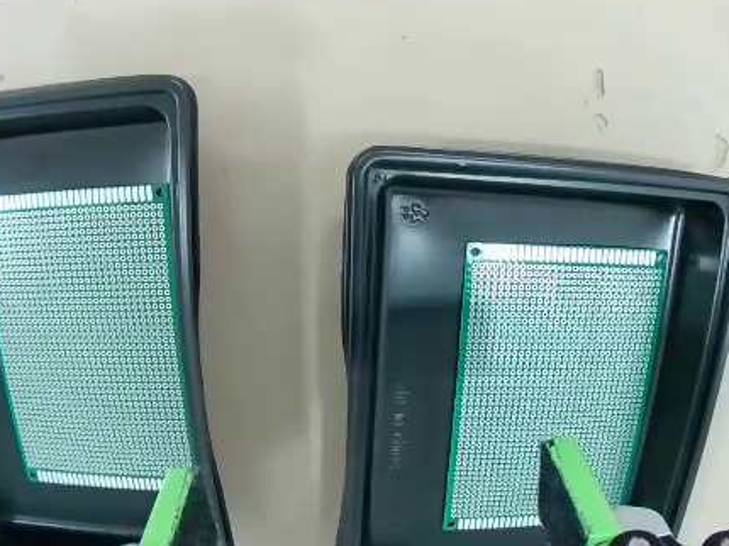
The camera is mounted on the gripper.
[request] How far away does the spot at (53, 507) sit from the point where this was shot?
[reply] 0.225 meters.
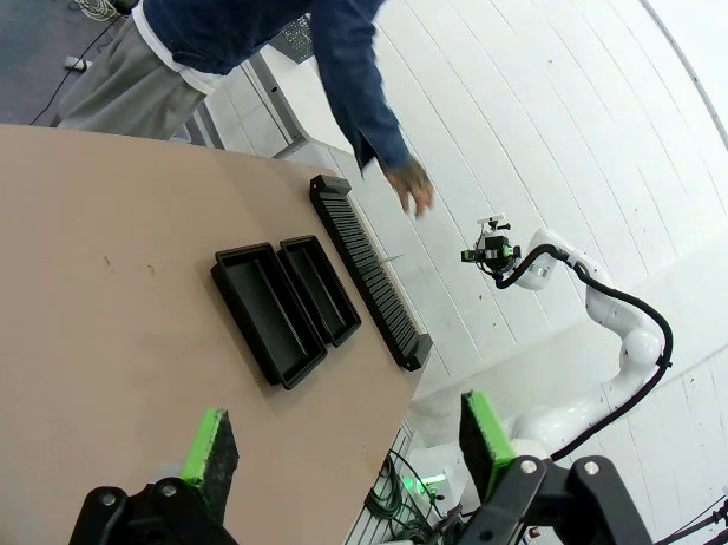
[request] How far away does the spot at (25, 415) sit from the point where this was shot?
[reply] 0.229 meters.
